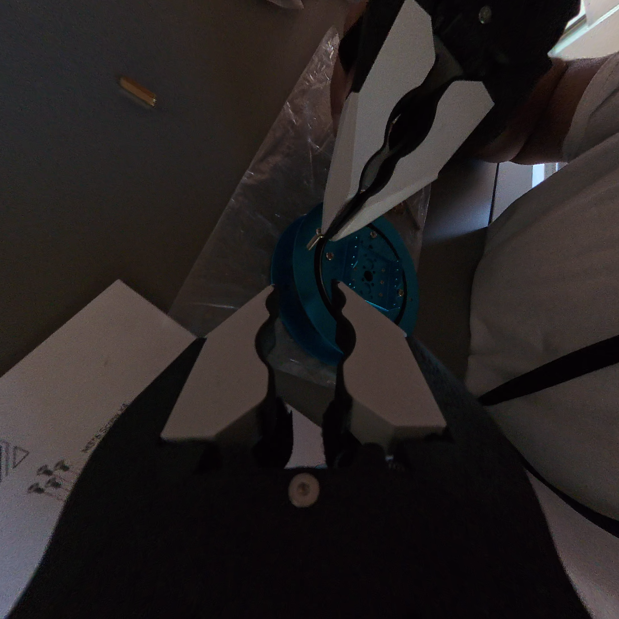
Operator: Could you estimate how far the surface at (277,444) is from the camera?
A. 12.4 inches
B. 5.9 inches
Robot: B
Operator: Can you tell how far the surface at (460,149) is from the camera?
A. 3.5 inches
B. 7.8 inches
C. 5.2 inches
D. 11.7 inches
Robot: C
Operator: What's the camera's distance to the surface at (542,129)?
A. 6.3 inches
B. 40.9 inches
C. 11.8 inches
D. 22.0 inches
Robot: C
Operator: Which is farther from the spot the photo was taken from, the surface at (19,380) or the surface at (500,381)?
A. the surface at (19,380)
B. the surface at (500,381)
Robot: B
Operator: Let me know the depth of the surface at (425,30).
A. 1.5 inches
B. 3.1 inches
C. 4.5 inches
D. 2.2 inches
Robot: C
